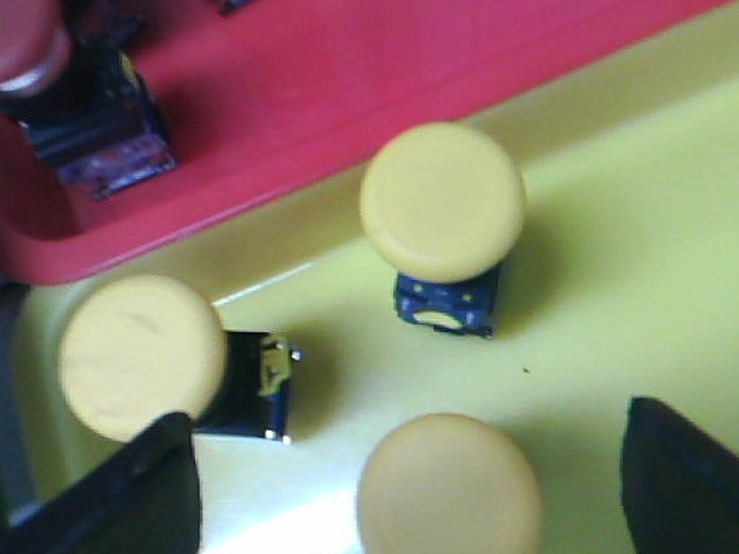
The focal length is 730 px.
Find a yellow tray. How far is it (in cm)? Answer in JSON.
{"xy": [738, 219], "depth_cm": 23.6}
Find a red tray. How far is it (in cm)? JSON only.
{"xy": [425, 26], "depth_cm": 27.0}
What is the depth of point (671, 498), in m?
0.097
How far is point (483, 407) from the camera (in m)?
0.228
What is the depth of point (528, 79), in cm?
22.5
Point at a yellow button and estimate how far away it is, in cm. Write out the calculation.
Location: (447, 513)
Edge pixels: (356, 514), (541, 514)
Size in the image = 541 - 356 = 185 px
Actual size ≈ 3.8 cm
Distance = focal length × actual size / size in the image = 730 × 3.8 / 185 = 15.0 cm
